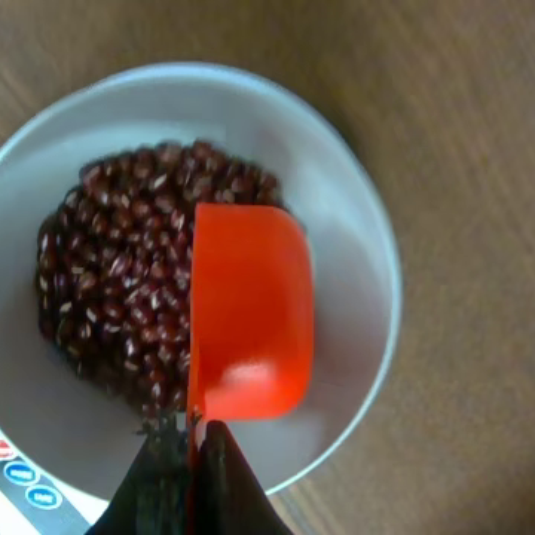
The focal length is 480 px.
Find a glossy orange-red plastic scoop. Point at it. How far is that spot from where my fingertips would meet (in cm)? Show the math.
Where the fingertips would meet: pixel (197, 443), depth ≈ 9.5 cm
Glossy orange-red plastic scoop: pixel (253, 292), depth ≈ 10.6 cm
Ahead = object depth - fingertip depth = 10.6 - 9.5 = 1.1 cm
Right of the fingertips ≈ 1.2 cm
Down from the fingertips ≈ -2.9 cm
Total distance = √(ahead² + right² + down²) = √(1.1² + 1.2² + (-2.9)²) = 3.3 cm
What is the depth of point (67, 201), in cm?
15.7
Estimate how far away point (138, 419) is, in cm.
16.9
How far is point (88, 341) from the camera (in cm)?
16.4
